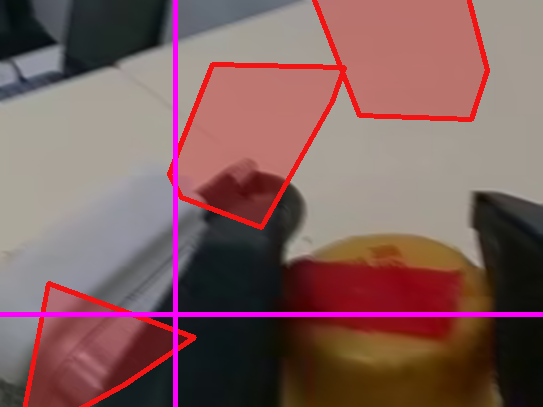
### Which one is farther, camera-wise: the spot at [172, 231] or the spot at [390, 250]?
The spot at [172, 231], I'd say.

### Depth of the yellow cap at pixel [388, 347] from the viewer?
I'd estimate 3.4 inches.

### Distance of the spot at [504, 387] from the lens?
About 3.5 inches from the camera.

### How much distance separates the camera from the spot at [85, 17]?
I'd say 39.2 inches.

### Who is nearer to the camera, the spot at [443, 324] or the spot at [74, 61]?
The spot at [443, 324] is closest.

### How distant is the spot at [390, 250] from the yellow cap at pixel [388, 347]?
Estimated: 0.7 inches.

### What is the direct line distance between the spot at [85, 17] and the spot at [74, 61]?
It's about 2.7 inches.

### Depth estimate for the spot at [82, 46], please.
Estimated at 39.9 inches.

